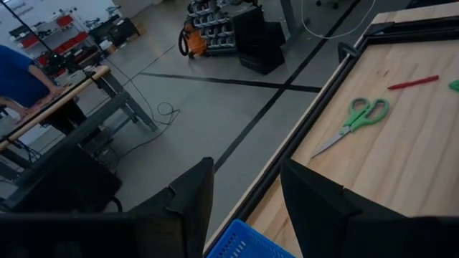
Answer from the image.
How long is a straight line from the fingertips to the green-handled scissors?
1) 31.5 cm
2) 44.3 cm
2) 44.3 cm
